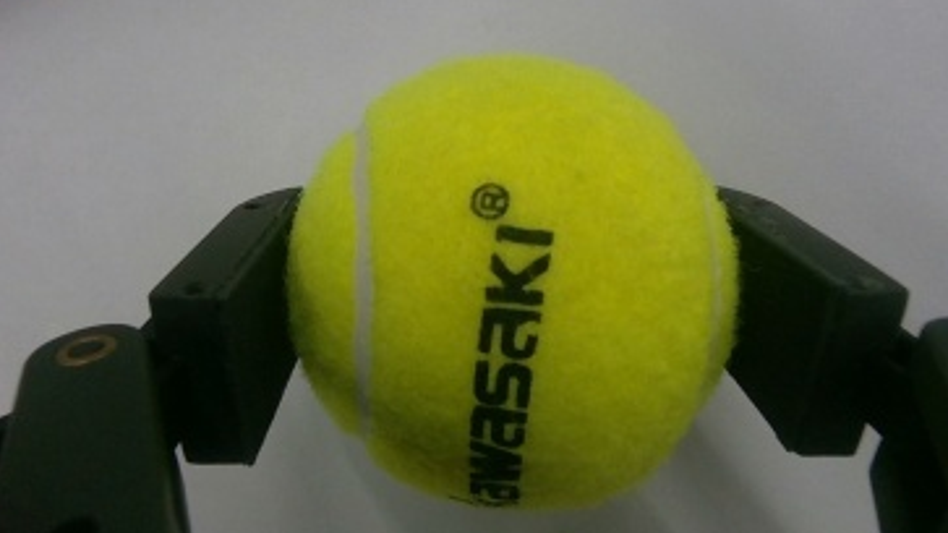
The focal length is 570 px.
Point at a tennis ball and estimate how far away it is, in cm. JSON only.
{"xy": [510, 267], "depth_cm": 6.7}
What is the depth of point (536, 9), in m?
0.146
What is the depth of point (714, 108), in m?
0.133
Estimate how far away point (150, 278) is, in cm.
13.1
